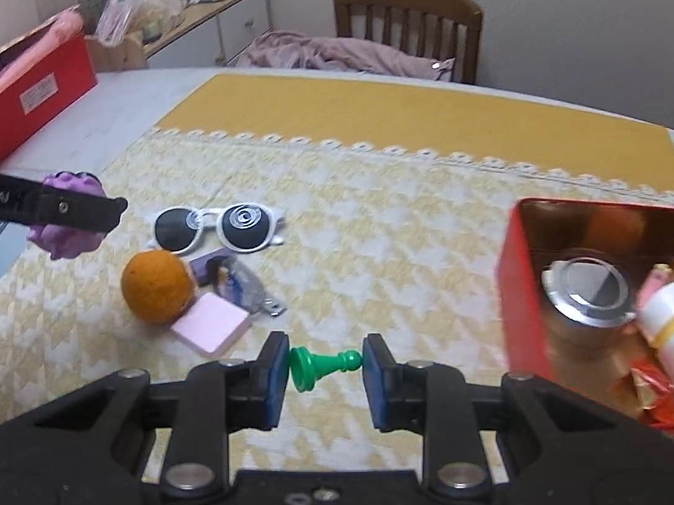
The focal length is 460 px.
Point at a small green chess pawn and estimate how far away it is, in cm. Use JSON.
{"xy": [307, 368], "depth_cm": 13.7}
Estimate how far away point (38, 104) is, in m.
0.624
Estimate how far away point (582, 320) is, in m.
0.266
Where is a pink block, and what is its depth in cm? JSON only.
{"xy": [215, 323], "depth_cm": 31.2}
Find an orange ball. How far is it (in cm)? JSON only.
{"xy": [156, 281], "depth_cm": 30.2}
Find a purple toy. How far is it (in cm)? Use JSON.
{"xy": [64, 242], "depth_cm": 21.4}
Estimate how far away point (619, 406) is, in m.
0.244
